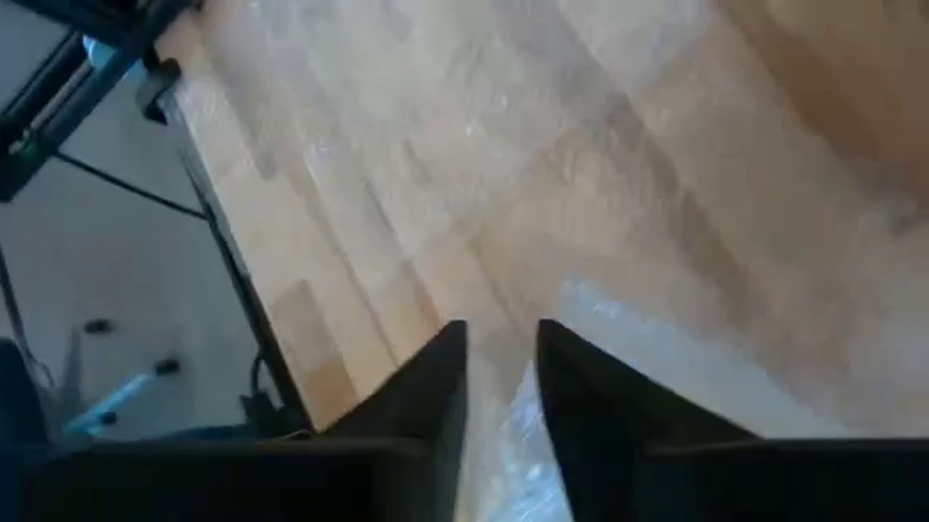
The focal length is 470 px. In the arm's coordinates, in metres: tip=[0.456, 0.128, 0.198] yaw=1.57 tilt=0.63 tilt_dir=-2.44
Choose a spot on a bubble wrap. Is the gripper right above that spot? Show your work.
Bubble wrap: pixel (508, 437)
Going straight down, the gripper lands at: (615, 325)
Error right in the picture: about -0.068 m
Error up in the picture: about -0.073 m
Picture right, in the arm's axes = (cos(yaw), sin(yaw)) = (cos(1.57), sin(1.57)) = (0.001, 1.000)
Picture up, in the arm's axes = (-sin(yaw), cos(yaw)) = (-1.000, 0.001)
Move = error right * picture right + error up * picture up = -0.068 * (0.001, 1.000) + (-0.073) * (-1.000, 0.001) = (0.073, -0.068) m
New position = tip + move = (0.456, 0.128) + (0.073, -0.068) = (0.529, 0.060) m
Length of the move = sqrt(0.073^2 + (-0.068)^2) = 0.100 m
Lined up (within 0.02 m)? 0.100 >= 0.02, so no
